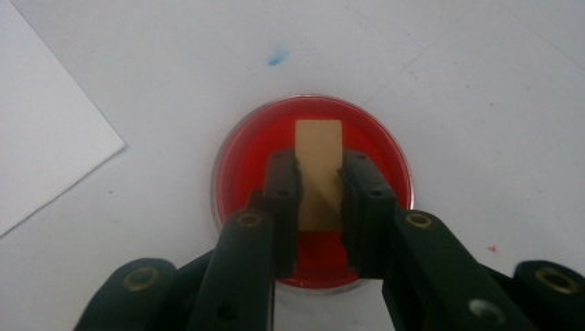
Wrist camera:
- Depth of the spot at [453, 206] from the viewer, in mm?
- ~132 mm.
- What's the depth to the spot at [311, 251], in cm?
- ~10.1 cm.
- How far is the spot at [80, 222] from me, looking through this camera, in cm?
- ~12.1 cm.
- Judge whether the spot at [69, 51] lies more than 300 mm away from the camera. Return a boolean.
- False
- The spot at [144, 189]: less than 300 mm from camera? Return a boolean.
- True
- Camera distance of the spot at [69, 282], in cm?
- ~11.5 cm.
